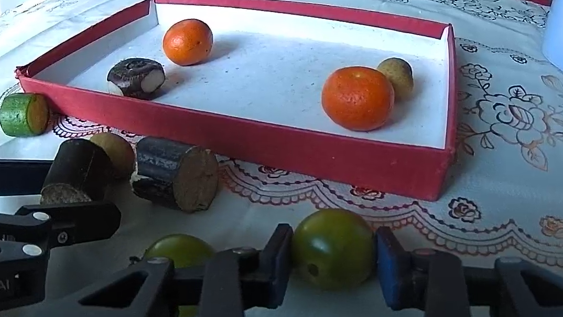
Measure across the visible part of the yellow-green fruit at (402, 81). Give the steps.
Real size ≈ 3.0 cm
Endpoints: (388, 59), (411, 95)
Apparent size = √((411 - 388)² + (95 - 59)²) = 43 px
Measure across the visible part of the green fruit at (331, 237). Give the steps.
Real size ≈ 2.8 cm
Endpoints: (329, 209), (335, 289)
Apparent size = √((335 - 329)² + (289 - 209)²) = 80 px
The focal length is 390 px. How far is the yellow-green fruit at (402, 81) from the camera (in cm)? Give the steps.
Depth = focal length · real size / apparent size = 390 · 3.0 / 43 = 27.2 cm
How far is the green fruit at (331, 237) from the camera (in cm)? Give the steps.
Depth = focal length · real size / apparent size = 390 · 2.8 / 80 = 13.7 cm
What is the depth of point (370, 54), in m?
0.33
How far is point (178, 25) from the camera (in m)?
0.30
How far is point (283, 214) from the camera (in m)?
0.19
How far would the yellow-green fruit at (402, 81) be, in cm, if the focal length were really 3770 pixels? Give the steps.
Depth = focal length · real size / apparent size = 3770 · 3.0 / 43 = 263.0 cm
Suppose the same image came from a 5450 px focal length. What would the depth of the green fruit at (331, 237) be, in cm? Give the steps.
Depth = focal length · real size / apparent size = 5450 · 2.8 / 80 = 190.7 cm
